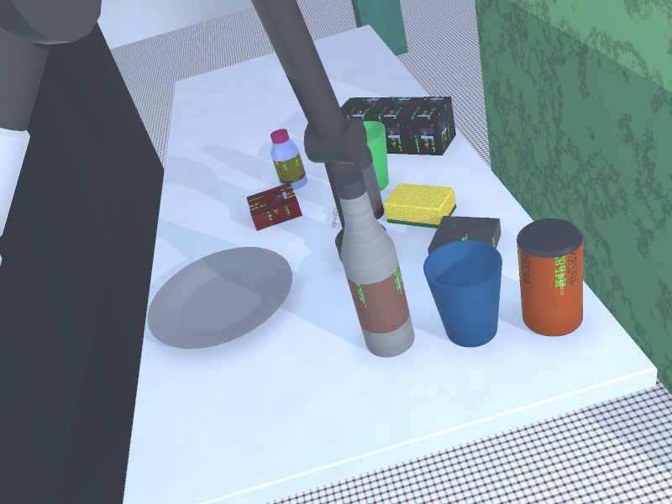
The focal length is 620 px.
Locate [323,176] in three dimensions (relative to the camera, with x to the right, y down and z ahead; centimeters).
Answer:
(-2.2, -13.5, 111.3)

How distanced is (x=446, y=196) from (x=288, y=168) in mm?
303

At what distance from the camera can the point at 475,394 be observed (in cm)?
65.9

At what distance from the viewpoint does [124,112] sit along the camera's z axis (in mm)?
1643

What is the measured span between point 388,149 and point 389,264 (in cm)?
50.2

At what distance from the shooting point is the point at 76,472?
2.785 feet

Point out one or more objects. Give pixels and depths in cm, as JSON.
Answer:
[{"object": "plate", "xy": [219, 297], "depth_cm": 89.2}, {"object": "cup", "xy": [469, 304], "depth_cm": 66.0}, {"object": "can", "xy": [551, 276], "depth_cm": 64.1}, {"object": "box", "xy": [274, 207], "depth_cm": 101.3}]

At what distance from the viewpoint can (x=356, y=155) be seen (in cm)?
78.4

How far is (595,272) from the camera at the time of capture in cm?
150.4

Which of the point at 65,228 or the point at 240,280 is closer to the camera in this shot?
the point at 240,280

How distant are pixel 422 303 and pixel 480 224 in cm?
14.6

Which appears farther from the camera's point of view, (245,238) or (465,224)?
(245,238)

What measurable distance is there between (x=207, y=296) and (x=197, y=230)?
19.9 cm

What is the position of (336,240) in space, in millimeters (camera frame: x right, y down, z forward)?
(1, -16, 886)

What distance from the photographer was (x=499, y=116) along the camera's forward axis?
6.106ft

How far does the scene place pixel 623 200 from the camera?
1.26m

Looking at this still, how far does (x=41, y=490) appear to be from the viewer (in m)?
0.76

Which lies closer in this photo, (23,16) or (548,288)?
(23,16)
